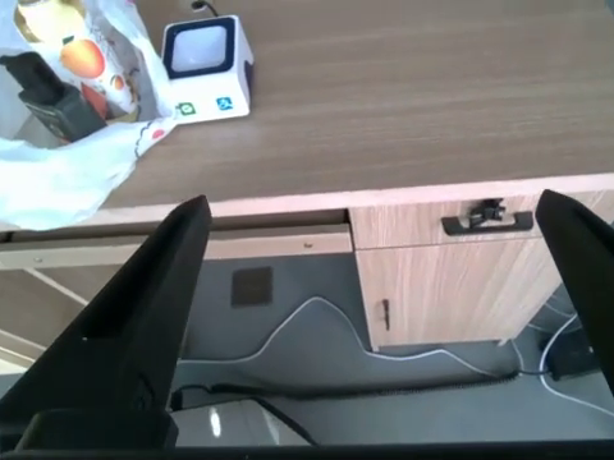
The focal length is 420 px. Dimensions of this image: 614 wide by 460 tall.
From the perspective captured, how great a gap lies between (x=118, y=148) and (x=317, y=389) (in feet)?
2.594

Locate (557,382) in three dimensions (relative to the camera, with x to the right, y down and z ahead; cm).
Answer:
(62.3, 38.1, 98.4)

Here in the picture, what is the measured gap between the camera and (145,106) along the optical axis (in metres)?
0.530

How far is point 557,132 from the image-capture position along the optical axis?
1.400ft

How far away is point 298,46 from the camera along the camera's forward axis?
569 millimetres

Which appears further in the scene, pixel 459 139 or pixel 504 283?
pixel 504 283

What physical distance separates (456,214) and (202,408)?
0.702 m

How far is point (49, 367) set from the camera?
0.235ft

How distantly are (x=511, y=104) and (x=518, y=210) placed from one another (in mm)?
123

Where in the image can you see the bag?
[46,174]

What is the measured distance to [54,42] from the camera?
44.5cm

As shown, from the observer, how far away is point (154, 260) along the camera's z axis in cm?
9.6

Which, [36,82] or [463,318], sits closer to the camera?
[36,82]

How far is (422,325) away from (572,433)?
50.4cm

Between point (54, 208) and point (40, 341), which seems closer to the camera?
point (54, 208)

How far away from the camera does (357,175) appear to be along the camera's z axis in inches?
16.92

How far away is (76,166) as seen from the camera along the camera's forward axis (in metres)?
0.437

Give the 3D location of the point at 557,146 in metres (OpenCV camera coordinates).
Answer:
(0.263, -0.088, 0.415)
